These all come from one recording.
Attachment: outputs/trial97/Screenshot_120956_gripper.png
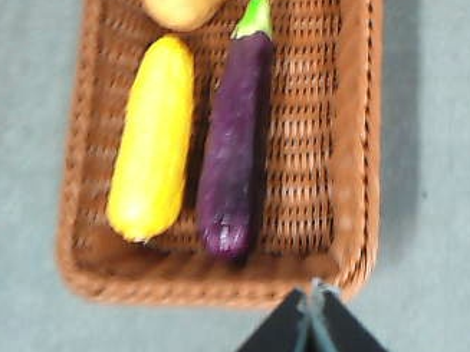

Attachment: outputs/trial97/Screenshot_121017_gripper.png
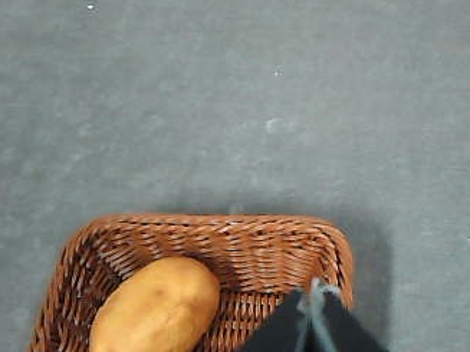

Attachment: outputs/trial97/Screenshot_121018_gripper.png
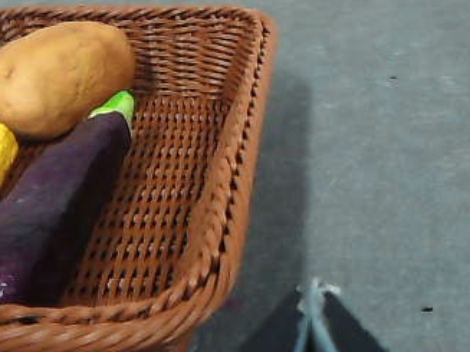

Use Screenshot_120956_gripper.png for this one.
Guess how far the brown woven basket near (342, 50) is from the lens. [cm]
The photo places the brown woven basket near (342, 50) at a depth of 41.3 centimeters.
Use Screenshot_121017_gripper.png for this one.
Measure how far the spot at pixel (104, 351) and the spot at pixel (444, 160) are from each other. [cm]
The real-world distance between the spot at pixel (104, 351) and the spot at pixel (444, 160) is approximately 27.9 centimeters.
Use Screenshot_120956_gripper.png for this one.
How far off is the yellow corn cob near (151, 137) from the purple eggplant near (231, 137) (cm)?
Straight-line distance, the purple eggplant near (231, 137) to the yellow corn cob near (151, 137): 5.1 centimeters.
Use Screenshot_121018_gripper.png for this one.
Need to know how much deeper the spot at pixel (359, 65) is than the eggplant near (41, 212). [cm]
Seen from the camera, the spot at pixel (359, 65) lies further off than the eggplant near (41, 212) by about 22.4 centimeters.
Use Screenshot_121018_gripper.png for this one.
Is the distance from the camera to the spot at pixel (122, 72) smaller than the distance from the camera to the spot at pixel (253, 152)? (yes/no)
No.
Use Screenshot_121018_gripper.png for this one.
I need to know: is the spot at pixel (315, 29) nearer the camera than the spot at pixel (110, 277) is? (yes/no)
No.
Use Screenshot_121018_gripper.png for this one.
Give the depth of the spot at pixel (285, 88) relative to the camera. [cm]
Measured from the camera, the spot at pixel (285, 88) is 47.7 centimeters away.
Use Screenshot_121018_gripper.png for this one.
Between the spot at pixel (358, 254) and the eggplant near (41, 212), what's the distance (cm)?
The 3D distance between the spot at pixel (358, 254) and the eggplant near (41, 212) comes to 14.8 centimeters.
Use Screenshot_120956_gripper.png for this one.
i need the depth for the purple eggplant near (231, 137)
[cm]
The camera sees the purple eggplant near (231, 137) at a depth of 39.7 centimeters.
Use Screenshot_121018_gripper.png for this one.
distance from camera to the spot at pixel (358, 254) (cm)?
The spot at pixel (358, 254) lies at roughly 31.9 centimeters from the camera.
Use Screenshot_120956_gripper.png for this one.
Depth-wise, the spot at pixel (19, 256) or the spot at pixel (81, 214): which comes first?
Between the spot at pixel (19, 256) and the spot at pixel (81, 214), the one more in the foreground is the spot at pixel (81, 214).
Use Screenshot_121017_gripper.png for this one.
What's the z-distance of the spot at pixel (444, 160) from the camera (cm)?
Along the camera's viewing axis, the spot at pixel (444, 160) is 48.6 centimeters out.
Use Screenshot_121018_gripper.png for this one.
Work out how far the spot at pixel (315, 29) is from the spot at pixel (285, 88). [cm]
The distance of the spot at pixel (315, 29) from the spot at pixel (285, 88) is about 11.8 centimeters.
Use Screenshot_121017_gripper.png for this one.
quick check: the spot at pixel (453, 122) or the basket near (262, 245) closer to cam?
Between the spot at pixel (453, 122) and the basket near (262, 245), the one closer to the camera is the basket near (262, 245).
